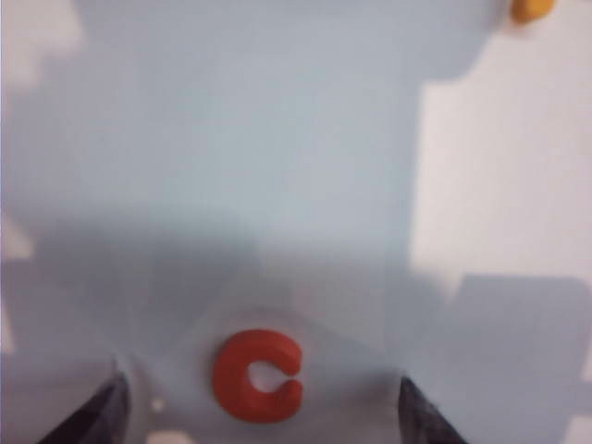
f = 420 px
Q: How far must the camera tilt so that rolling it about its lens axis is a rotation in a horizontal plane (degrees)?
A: approx. 18 deg
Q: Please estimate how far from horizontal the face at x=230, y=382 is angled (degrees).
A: approx. 12 deg
